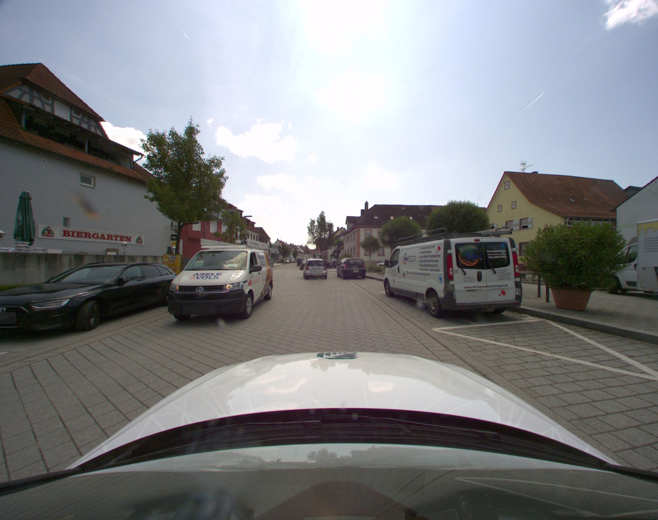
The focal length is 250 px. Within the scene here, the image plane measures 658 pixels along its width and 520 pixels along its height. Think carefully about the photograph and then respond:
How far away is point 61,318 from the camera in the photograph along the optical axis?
489 cm

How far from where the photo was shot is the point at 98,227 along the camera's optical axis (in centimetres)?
1681

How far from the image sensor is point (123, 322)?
6.02 metres

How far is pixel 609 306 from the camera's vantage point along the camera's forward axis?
679cm

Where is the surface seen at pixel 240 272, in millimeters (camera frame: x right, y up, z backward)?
(-2593, -373, -6842)

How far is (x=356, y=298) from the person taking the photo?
946 cm

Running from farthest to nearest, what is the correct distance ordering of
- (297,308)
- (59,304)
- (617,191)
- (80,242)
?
(617,191), (80,242), (297,308), (59,304)

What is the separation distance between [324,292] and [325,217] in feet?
117

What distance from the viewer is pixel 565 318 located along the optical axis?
17.2 feet

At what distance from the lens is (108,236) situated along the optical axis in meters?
17.3

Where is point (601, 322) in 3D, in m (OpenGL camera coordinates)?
(5.17, -1.21, -4.76)

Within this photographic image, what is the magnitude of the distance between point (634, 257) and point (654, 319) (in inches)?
236

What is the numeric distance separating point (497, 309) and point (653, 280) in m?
7.19

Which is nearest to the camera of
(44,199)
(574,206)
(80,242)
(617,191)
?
(44,199)

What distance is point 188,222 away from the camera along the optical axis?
10.3 meters

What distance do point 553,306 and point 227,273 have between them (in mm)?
8717

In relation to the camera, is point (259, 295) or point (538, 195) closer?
point (259, 295)

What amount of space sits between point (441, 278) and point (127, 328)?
7.33 metres

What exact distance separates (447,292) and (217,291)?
18.3ft

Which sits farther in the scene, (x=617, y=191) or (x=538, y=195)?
(x=617, y=191)

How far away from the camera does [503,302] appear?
560 cm

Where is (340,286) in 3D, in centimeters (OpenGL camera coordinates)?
(37, -154, -1362)

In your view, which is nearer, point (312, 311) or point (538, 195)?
point (312, 311)
